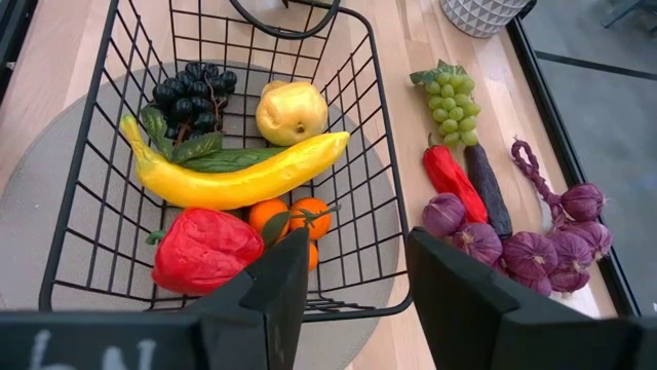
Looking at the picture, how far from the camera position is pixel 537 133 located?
54.1 cm

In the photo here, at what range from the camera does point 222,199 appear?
0.273 meters

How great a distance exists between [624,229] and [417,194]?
6.832 feet

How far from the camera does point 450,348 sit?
0.078 metres

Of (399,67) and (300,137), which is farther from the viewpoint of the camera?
(399,67)

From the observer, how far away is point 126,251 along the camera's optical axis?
29.5 cm

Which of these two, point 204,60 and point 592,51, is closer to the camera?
point 204,60

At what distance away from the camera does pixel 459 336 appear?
74 millimetres

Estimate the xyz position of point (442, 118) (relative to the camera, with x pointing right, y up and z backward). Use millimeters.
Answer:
(157, 88, -451)

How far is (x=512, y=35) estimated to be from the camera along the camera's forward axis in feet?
2.055

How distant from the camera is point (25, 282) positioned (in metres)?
0.268

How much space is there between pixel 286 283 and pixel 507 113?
1.885ft

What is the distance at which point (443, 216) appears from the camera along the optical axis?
370mm

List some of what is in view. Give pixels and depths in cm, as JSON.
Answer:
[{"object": "yellow-green pear", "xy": [291, 111], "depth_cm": 33.4}, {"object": "green cucumber", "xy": [231, 157], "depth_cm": 30.8}, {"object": "red pepper", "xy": [205, 250], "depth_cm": 25.1}]

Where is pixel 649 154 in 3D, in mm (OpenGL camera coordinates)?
(2141, 193, -2189)

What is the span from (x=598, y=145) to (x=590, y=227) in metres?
2.196

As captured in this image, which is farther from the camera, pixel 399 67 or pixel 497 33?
pixel 497 33
